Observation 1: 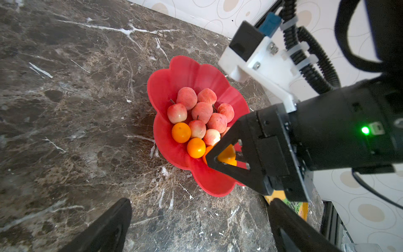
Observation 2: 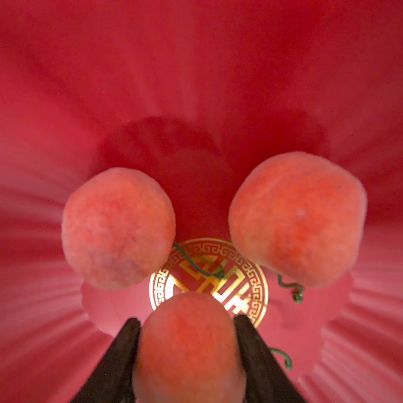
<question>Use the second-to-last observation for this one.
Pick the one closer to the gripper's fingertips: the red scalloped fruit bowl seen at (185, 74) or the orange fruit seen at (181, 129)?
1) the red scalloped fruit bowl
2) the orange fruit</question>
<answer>2) the orange fruit</answer>
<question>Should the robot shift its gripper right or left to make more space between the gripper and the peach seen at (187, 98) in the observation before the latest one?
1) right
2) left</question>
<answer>1) right</answer>
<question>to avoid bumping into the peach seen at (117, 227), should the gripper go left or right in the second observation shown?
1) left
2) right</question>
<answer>2) right</answer>
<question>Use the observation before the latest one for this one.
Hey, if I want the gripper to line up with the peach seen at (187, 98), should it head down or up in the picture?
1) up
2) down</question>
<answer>1) up</answer>
